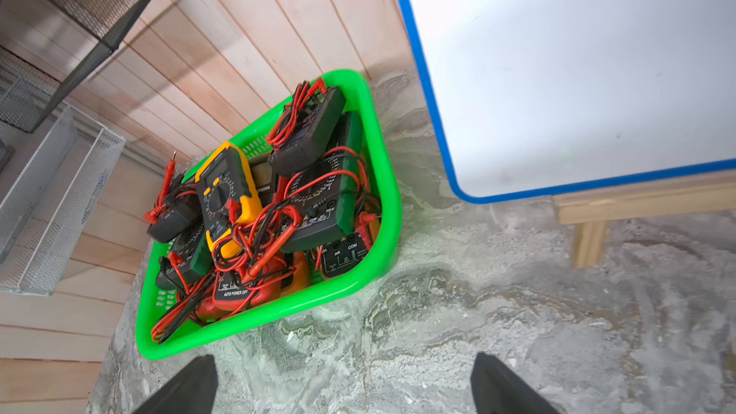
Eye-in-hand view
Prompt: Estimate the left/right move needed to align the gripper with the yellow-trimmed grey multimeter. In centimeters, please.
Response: That's 15.2 cm to the left.

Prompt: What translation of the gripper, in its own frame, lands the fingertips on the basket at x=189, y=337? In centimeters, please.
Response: It's 17.1 cm to the left, 15.9 cm down and 15.1 cm forward.

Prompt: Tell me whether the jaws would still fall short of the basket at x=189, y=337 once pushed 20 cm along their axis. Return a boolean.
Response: false

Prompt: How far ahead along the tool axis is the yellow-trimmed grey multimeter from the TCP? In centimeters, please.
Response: Roughly 25.8 cm ahead of the tips.

